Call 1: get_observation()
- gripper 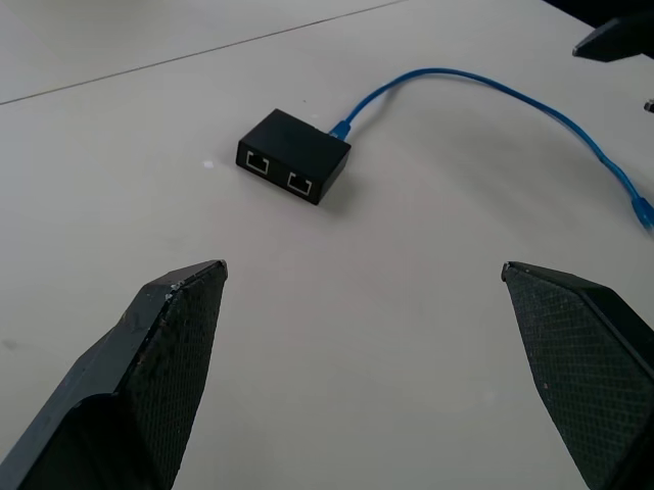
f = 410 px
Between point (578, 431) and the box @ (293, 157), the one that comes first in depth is point (578, 431).
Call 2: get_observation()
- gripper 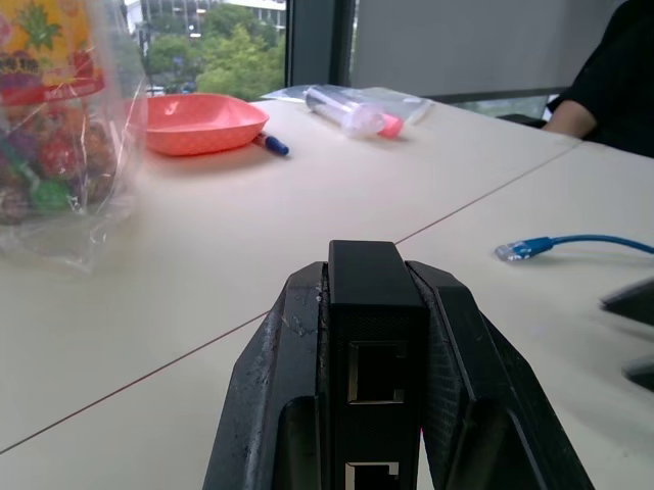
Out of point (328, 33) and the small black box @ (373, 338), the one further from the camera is point (328, 33).
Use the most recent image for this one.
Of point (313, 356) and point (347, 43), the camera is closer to point (313, 356).
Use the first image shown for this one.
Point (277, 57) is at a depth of 0.308 metres.
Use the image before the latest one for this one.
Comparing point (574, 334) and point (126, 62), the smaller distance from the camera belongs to point (574, 334).
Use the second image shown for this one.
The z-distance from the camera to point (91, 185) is 0.251 metres.
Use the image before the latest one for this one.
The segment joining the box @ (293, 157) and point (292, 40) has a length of 0.159 metres.
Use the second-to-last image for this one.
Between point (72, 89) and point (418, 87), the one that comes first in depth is point (72, 89).
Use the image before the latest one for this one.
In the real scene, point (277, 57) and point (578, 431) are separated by 0.308 metres, point to point.
